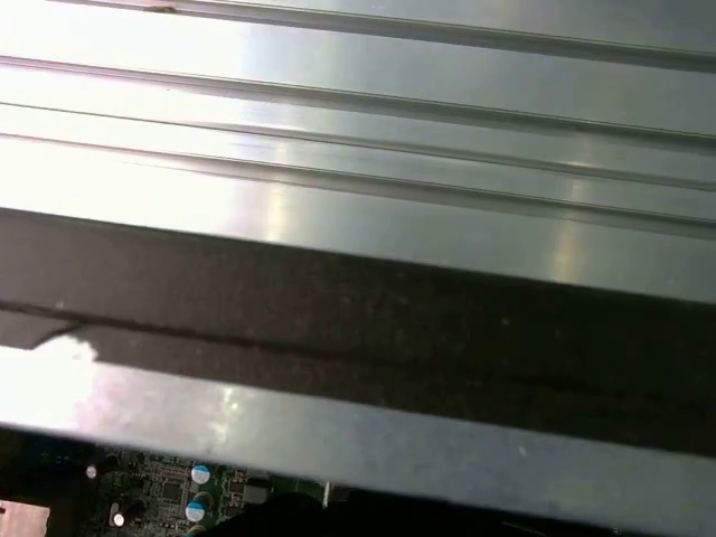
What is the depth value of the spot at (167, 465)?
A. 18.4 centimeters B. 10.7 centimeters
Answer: A
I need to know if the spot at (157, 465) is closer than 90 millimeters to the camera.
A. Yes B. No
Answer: B
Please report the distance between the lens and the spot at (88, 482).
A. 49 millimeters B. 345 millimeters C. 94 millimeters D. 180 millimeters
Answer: D
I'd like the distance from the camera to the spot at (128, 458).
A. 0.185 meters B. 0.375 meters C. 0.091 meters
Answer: A
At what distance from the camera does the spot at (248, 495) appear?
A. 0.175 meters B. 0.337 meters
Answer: A
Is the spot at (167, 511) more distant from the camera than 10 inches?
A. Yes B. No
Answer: B
